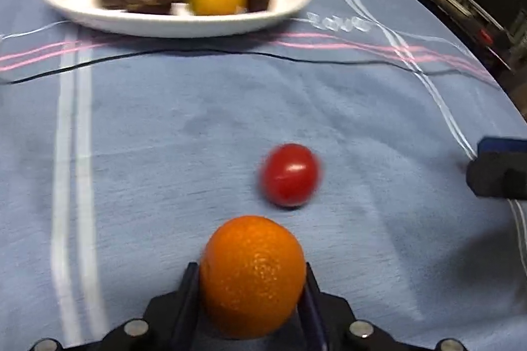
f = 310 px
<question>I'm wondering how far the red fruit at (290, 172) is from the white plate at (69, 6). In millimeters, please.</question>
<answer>Roughly 190 millimetres.</answer>
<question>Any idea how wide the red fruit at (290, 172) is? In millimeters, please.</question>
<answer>About 28 millimetres, judging by the image.</answer>
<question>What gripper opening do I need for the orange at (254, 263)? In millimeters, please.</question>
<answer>Somewhere near 35 millimetres.</answer>
